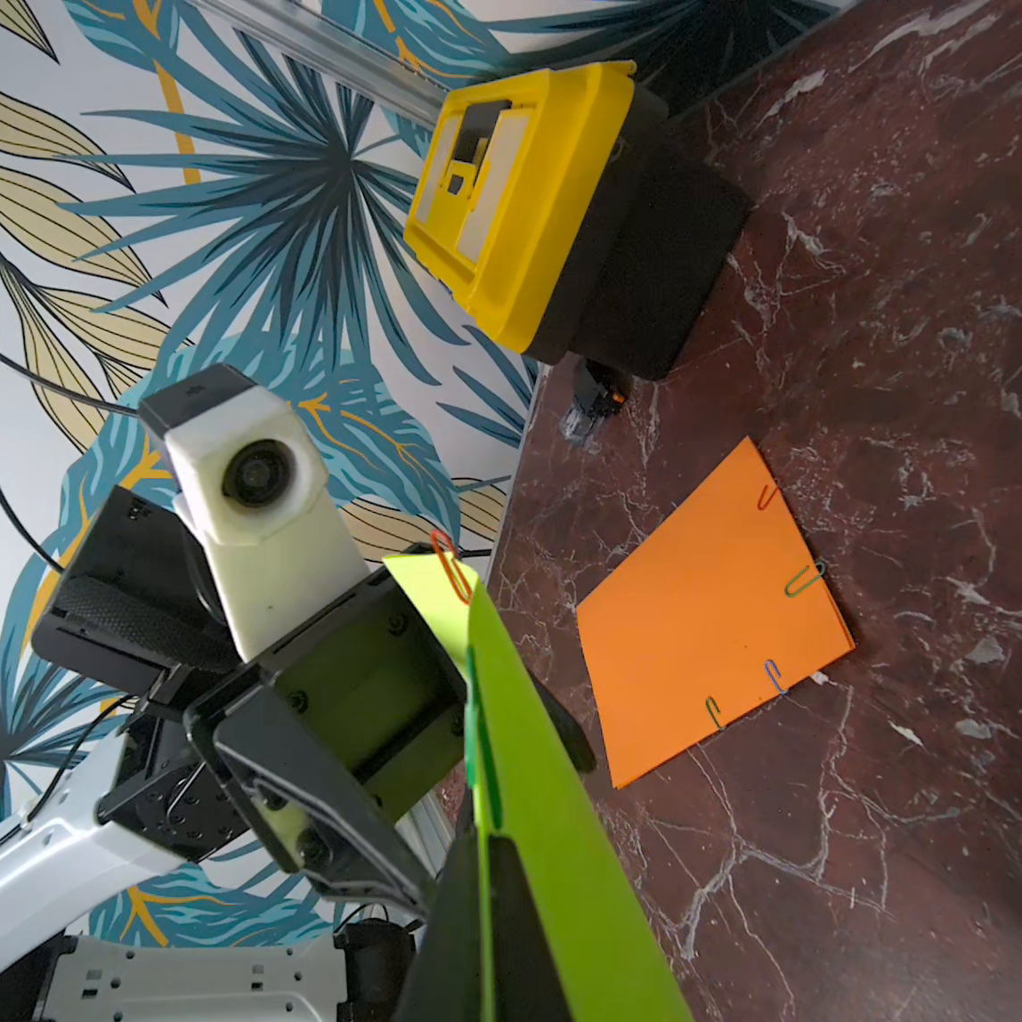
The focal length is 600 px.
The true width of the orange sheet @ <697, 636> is 5.7 in.
